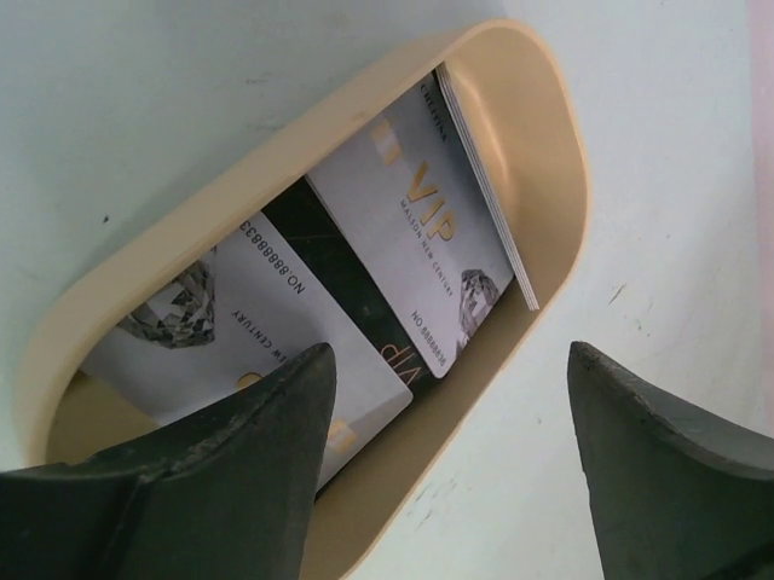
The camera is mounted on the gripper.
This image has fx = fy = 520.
> aim check on the white VIP card @ column 397, row 187, tolerance 0.6 in
Yes or no?
No
> What's the approach-axis offset to the beige oval tray @ column 510, row 87 from the fingertips? Roughly is fine. Use a full sentence.
The along-axis distance from the fingertips to the beige oval tray @ column 510, row 87 works out to 4 in.
> left or right of the jaws: the beige oval tray @ column 510, row 87
Use a full sentence.
With respect to the fingers, the beige oval tray @ column 510, row 87 is located on the right.
